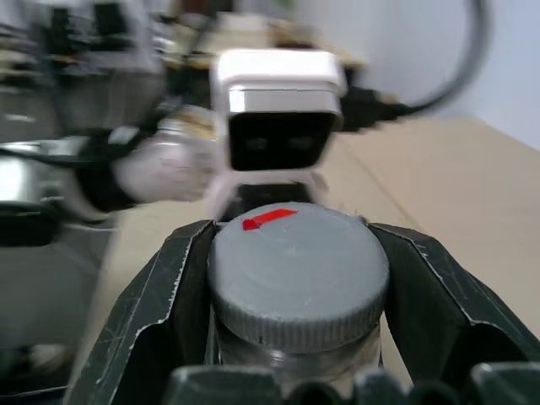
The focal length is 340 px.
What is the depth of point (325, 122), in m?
0.122
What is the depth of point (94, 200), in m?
0.232
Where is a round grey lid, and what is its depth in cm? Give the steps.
Location: (299, 280)
Endpoints: (208, 277), (388, 277)
Size in pixels = 388 - 208 = 180 px
Physical size ≈ 4.2 cm
Depth = focal length × physical size / size in pixels = 340 × 4.2 / 180 = 7.9 cm
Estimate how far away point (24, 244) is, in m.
0.248
